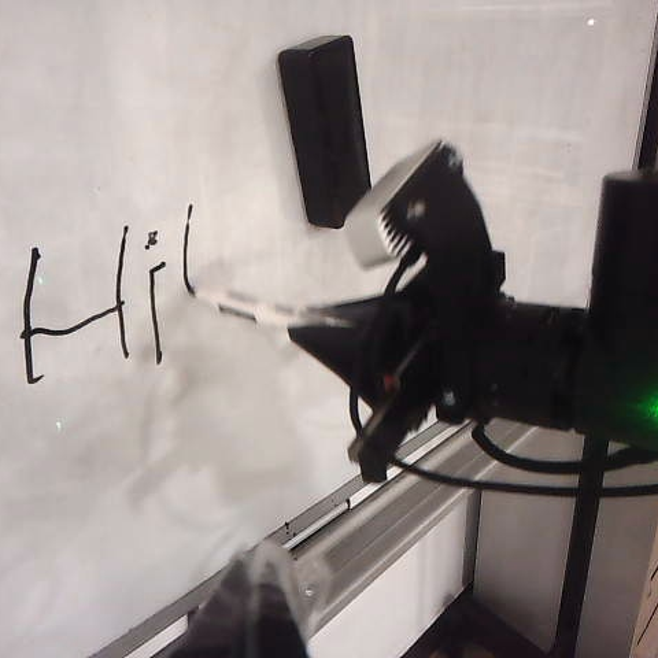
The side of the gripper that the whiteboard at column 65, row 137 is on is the left.
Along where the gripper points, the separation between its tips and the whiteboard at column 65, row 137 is 10.2 in.
